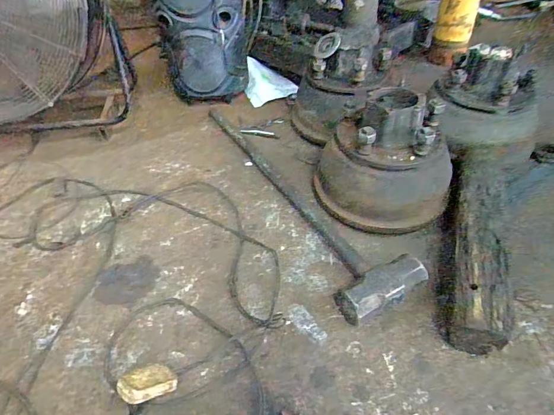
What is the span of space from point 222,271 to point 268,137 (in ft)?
1.62

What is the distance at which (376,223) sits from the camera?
0.84m

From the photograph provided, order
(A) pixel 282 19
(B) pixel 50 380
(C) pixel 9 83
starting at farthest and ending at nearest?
(A) pixel 282 19 > (C) pixel 9 83 > (B) pixel 50 380

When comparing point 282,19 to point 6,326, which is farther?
point 282,19

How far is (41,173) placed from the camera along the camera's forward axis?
1.09 metres

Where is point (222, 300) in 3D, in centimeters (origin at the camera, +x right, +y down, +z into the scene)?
(-11.2, 19.2, 78.9)

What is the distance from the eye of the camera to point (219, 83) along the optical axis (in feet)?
4.14

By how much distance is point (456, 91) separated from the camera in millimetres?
1004

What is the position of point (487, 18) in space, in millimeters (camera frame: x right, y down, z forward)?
(976, -880, 1772)

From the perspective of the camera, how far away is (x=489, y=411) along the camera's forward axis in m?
0.64

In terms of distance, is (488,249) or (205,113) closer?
(488,249)

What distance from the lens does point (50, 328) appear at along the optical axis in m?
0.76

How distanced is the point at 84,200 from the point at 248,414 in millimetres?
705

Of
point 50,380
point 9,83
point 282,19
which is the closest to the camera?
point 50,380

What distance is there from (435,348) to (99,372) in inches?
24.21

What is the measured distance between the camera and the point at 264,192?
1.01 m

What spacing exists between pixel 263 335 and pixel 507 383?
1.416 ft

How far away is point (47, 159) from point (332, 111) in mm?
863

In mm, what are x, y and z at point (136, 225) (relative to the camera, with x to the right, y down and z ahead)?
(-348, 45, 943)

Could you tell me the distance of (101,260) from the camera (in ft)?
2.87

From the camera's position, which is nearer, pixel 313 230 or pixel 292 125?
pixel 313 230

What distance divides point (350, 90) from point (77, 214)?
0.78 m

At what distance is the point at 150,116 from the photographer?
1.28 meters
